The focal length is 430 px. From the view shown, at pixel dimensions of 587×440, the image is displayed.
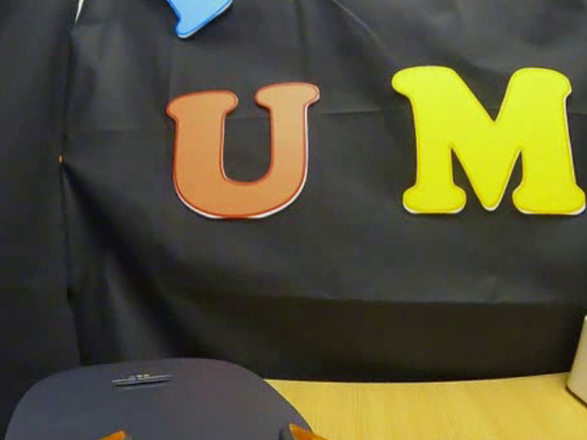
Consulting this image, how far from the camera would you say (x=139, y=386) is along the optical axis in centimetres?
28.4

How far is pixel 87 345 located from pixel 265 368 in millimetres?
443

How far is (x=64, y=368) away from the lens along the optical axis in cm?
82.3

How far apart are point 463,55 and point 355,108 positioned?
0.776ft

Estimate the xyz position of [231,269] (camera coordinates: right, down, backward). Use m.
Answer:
(-0.116, 0.104, -0.767)

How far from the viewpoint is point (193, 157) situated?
0.814 meters

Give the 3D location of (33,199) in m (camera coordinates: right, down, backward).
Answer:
(-0.576, -0.065, -0.802)

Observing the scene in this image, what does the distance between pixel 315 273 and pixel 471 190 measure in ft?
1.054

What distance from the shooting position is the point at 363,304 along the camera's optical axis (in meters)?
0.713

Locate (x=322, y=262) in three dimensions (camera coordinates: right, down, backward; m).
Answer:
(0.053, 0.084, -0.734)

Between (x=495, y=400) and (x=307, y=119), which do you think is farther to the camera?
(x=307, y=119)

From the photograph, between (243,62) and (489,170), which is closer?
(489,170)

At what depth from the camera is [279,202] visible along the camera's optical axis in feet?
2.503

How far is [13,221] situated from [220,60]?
60.1 centimetres

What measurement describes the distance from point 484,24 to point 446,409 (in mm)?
757

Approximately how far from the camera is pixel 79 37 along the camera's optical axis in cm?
87.5

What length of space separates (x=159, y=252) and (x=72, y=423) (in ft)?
1.978

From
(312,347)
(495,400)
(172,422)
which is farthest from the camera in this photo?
(312,347)

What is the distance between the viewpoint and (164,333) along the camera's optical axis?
32.20 inches

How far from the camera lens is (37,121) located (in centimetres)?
81.4

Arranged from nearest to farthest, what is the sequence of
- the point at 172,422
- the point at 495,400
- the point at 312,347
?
the point at 172,422 < the point at 495,400 < the point at 312,347

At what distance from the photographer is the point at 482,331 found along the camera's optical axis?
672 millimetres

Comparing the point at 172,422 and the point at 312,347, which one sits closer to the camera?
the point at 172,422
